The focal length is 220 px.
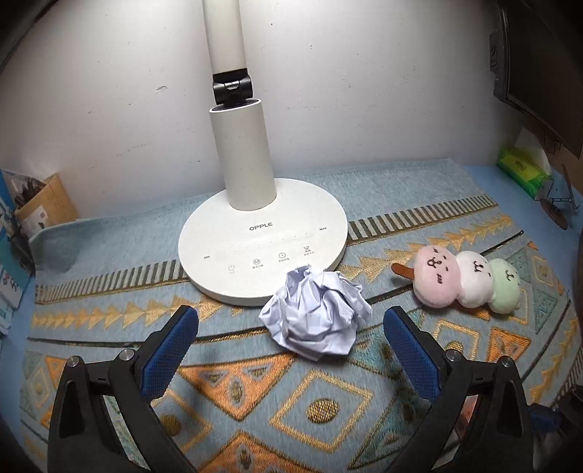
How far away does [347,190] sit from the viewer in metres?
0.255

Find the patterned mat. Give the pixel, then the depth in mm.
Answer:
(328,408), 104 mm

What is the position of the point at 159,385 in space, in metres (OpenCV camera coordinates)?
(-0.049, 0.055, 0.062)

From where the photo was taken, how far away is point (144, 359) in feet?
0.201

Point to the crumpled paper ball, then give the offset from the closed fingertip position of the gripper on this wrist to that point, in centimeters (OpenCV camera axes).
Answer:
[313,315], offset (1.3, 0.3, -1.9)

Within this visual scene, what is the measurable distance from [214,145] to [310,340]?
0.753 ft

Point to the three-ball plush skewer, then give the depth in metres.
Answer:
[466, 280], 0.125 metres

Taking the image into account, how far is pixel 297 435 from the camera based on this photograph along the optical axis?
93 millimetres

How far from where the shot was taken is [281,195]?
227 millimetres

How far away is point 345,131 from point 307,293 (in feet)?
0.734

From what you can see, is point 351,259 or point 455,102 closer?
point 351,259

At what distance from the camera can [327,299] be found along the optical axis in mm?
114

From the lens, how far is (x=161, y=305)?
0.533ft

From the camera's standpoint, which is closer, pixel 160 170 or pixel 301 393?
pixel 301 393

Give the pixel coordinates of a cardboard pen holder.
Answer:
(44,204)

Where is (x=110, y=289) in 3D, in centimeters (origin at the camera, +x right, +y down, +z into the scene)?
(-18.6, 4.9, 17.5)

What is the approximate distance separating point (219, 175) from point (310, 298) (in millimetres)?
208

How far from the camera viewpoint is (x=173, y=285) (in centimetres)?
17.6

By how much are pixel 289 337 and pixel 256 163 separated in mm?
144

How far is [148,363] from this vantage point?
61 millimetres

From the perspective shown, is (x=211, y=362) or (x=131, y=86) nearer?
(x=211, y=362)
